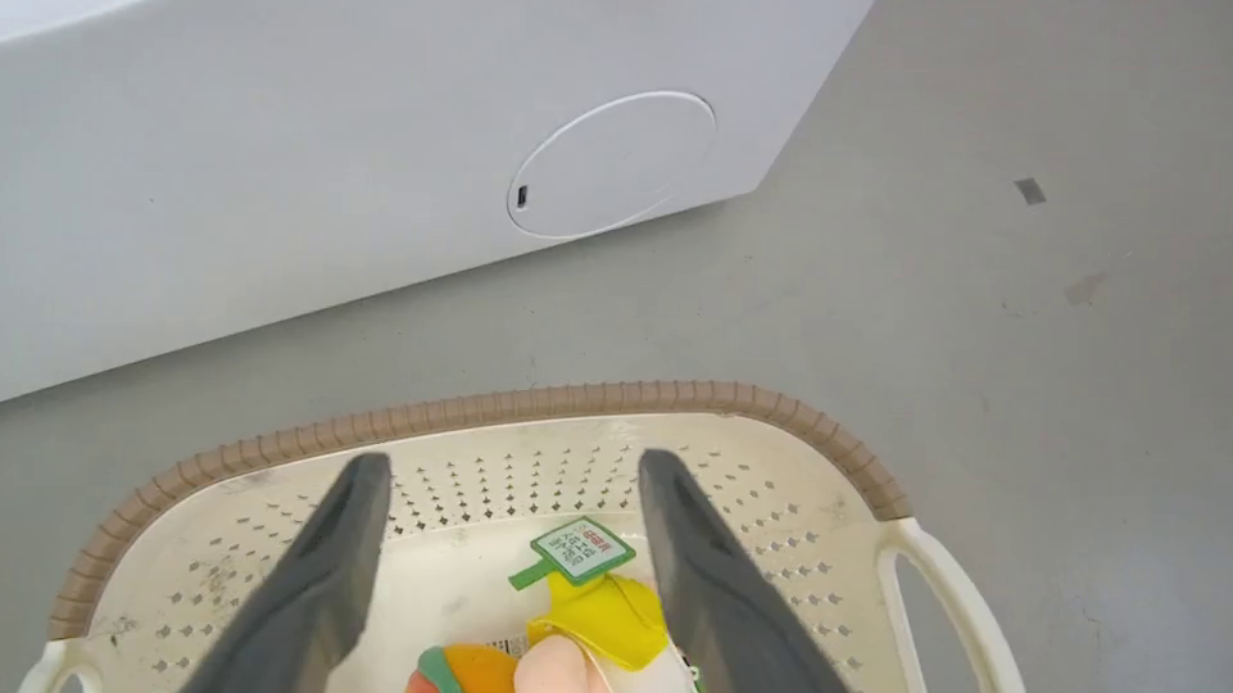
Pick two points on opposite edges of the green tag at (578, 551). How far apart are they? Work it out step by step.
True size ≈ 5.9 cm
Edge pixels: (510, 582), (616, 535)
Size in the image = sqrt((616 - 510)^2 + (582 - 535)^2) = 116 px
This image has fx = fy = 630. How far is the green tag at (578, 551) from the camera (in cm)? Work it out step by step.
Depth = focal length * true size / size in the image = 630 * 5.9 / 116 = 32.0 cm
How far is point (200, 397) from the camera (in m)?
0.389
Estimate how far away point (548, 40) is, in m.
0.232
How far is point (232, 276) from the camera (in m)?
0.313
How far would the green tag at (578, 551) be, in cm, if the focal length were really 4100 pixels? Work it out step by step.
Depth = focal length * true size / size in the image = 4100 * 5.9 / 116 = 208.5 cm
